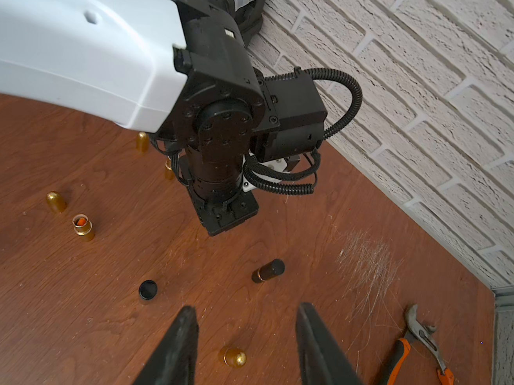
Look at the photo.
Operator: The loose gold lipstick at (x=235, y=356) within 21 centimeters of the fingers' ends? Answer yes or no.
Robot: no
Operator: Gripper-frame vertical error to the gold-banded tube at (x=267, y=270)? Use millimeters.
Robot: Move the gripper 194 millimeters down.
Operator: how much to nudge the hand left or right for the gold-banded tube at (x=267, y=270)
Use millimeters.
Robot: That's 21 millimeters to the right.
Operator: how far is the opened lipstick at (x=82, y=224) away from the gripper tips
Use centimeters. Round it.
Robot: 31 centimeters, roughly.
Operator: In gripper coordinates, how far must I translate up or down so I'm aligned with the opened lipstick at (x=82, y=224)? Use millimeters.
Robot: Go 116 millimeters down.
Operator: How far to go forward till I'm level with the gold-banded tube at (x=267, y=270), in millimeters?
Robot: Approximately 211 millimeters.
